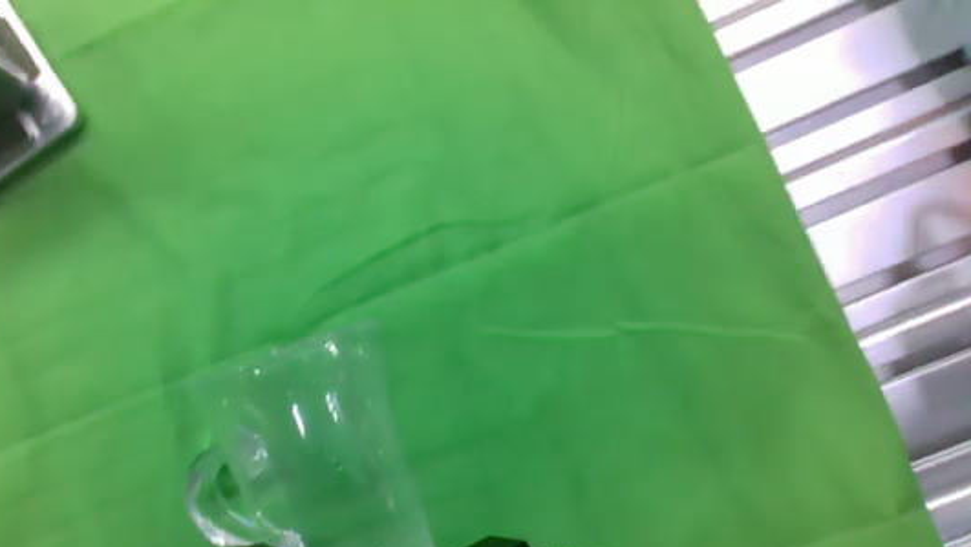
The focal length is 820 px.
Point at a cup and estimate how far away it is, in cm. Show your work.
Position in the image: (298, 485)
Edges: (189, 506), (399, 448)
Size in the image = sqrt((399 - 189)^2 + (506 - 448)^2) = 218 px
Real size ≈ 11.1 cm
Depth = focal length * real size / size in the image = 820 * 11.1 / 218 = 41.8 cm
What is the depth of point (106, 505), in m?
0.424
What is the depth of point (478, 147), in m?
0.399
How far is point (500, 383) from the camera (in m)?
0.399
